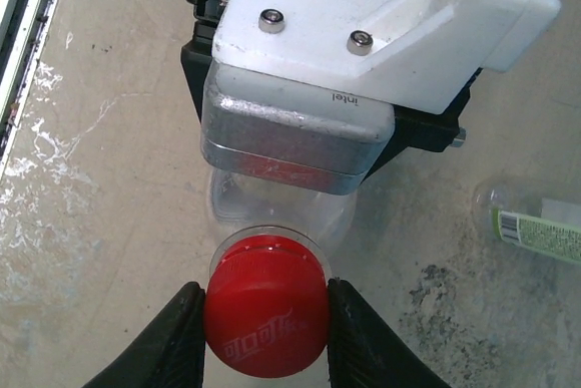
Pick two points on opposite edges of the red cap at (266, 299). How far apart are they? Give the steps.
Physical span ≈ 3.4 cm
Opposite edges: (266, 235), (266, 377)
Span in the image = 377 − 235 = 142 px
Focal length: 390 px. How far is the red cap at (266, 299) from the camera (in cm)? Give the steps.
Depth = focal length × physical span / span in the image = 390 × 3.4 / 142 = 9.3 cm
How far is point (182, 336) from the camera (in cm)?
7.1
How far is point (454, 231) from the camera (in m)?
0.395
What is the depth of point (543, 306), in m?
0.443
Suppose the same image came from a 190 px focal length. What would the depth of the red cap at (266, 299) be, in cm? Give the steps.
Depth = focal length × physical span / span in the image = 190 × 3.4 / 142 = 4.5 cm
